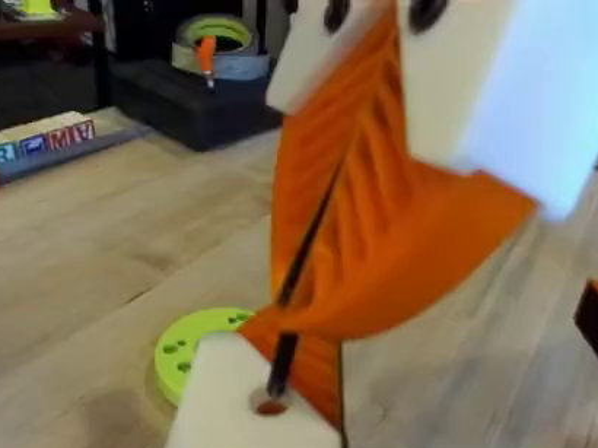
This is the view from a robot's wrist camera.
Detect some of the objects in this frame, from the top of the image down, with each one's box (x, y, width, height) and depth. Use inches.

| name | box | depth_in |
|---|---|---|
| tape roll | [171, 15, 99, 65] | 26.1 |
| black box | [112, 60, 169, 92] | 24.1 |
| wooden letter block | [71, 120, 24, 22] | 23.4 |
| wooden letter block | [47, 127, 27, 23] | 22.5 |
| lime green disc | [155, 308, 97, 98] | 14.0 |

